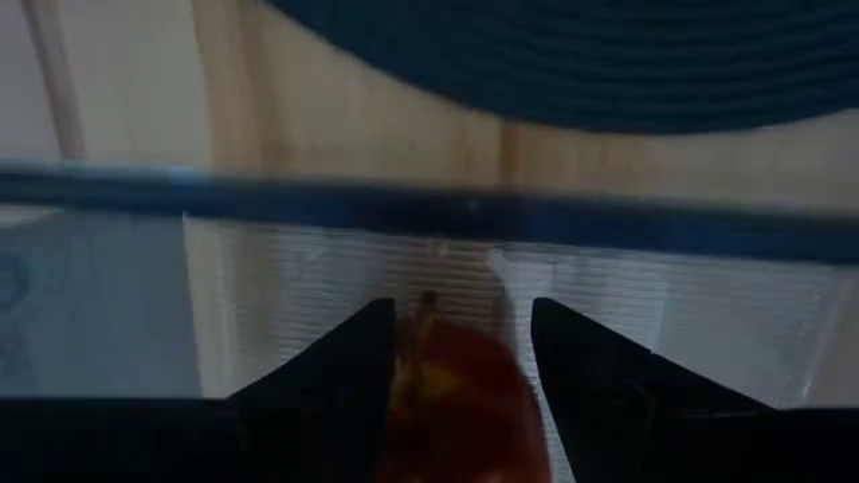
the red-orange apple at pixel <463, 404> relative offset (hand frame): Left: 2 millimetres / down: 24 millimetres / back: 2 millimetres
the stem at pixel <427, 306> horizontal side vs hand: Left
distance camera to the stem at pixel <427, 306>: 153 millimetres
